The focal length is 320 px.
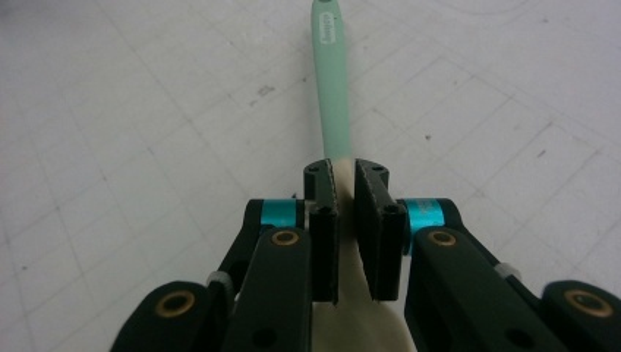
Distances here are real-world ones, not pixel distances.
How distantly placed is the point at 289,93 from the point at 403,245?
10.7cm

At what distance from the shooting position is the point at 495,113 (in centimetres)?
13.8

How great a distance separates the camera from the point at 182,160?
14.8 centimetres

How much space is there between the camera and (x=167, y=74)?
0.180 m

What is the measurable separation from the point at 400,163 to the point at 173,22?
172 mm

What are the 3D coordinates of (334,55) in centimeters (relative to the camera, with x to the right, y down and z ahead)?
(1.3, -6.0, 15.8)

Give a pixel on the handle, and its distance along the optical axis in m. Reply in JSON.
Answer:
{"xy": [333, 94], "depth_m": 0.147}

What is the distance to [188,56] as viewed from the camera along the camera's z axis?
185 mm

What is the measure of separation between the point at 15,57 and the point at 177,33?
0.112 meters

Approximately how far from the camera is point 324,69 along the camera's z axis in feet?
0.505

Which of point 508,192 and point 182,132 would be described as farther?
point 182,132

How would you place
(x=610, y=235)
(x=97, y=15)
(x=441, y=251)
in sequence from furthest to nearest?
(x=97, y=15) > (x=610, y=235) > (x=441, y=251)

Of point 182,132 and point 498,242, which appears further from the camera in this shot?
point 182,132

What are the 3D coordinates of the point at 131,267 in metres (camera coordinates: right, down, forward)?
(-0.071, 0.036, 0.126)

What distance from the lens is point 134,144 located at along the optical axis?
6.20 inches

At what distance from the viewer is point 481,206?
0.390 ft

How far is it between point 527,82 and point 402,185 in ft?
0.259

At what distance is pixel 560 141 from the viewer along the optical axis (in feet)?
0.417
